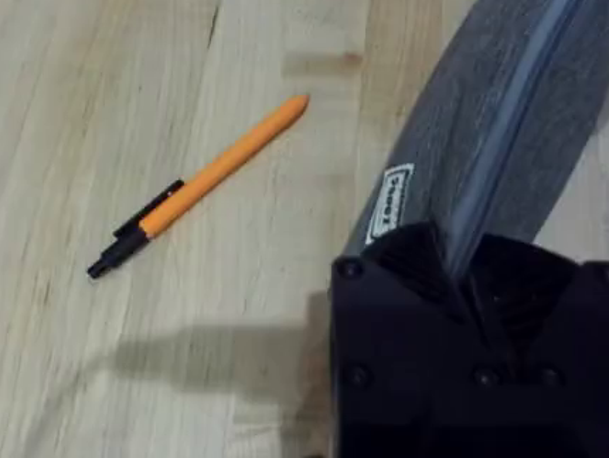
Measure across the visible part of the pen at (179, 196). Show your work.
Actual size ≈ 14.5 cm
Edges: (88, 272), (304, 95)
Size in pixels = √((304 - 88)² + (272 - 95)²) = 279 px
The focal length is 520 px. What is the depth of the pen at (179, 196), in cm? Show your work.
Depth = focal length × actual size / size in pixels = 520 × 14.5 / 279 = 27.0 cm
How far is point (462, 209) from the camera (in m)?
0.172
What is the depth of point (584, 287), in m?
0.139
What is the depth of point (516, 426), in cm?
10.2
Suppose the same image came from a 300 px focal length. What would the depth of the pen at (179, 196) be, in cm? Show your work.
Depth = focal length × actual size / size in pixels = 300 × 14.5 / 279 = 15.6 cm
